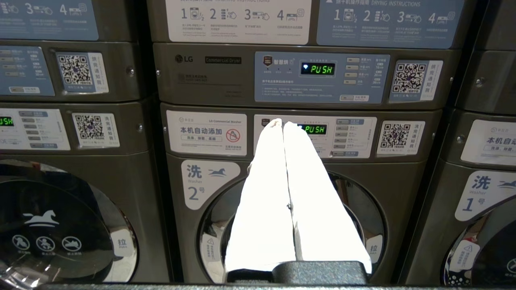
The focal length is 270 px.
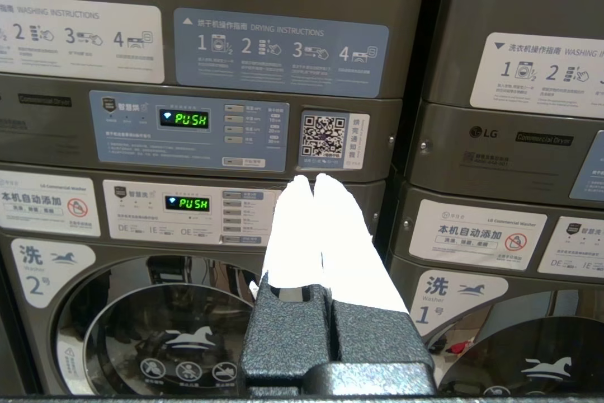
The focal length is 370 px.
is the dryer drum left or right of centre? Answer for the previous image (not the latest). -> left
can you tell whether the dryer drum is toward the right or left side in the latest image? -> left
